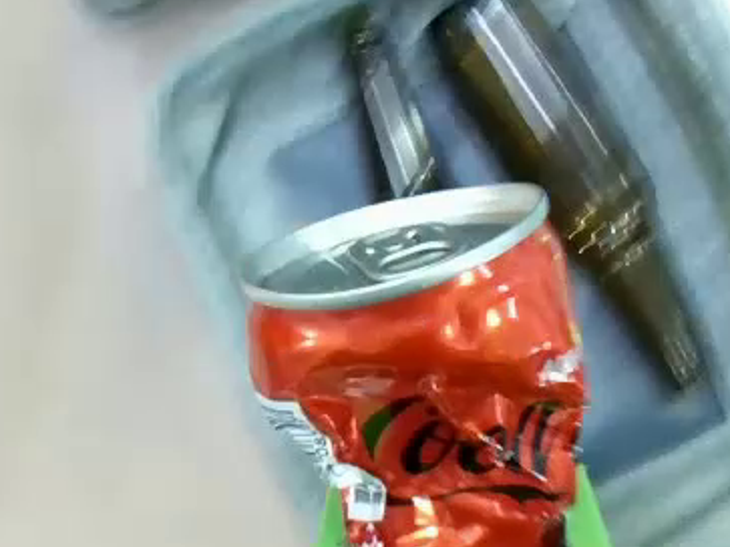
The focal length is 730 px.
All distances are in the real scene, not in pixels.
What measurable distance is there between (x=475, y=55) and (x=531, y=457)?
0.215m

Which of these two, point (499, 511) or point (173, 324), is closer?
point (499, 511)

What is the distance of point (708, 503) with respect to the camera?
29.6 centimetres

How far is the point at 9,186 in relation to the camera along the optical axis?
33.8 centimetres

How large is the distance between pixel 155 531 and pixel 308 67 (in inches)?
9.53

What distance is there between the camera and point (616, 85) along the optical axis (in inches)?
12.02

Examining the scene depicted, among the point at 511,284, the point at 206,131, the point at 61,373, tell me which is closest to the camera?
the point at 511,284

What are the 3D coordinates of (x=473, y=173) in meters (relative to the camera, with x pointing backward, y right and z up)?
(-0.303, 0.046, 0.042)

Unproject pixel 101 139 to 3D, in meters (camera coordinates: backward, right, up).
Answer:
(-0.336, -0.127, 0.067)

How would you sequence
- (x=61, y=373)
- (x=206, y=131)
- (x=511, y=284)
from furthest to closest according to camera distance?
(x=61, y=373) > (x=206, y=131) > (x=511, y=284)

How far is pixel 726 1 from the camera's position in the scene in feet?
1.024

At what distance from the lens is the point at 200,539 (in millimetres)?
350

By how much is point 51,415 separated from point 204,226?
141mm

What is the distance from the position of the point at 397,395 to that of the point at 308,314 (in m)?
0.018

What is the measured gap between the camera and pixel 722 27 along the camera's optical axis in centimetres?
31.2

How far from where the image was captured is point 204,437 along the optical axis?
1.137ft

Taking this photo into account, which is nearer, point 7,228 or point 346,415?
point 346,415

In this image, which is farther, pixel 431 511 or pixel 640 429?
pixel 640 429

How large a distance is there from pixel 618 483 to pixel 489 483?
0.226 metres

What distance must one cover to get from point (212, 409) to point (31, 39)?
21.0 centimetres

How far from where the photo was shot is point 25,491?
1.146 feet

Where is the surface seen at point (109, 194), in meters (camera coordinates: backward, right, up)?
(-0.338, -0.123, 0.040)

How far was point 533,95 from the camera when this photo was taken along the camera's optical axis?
290 millimetres
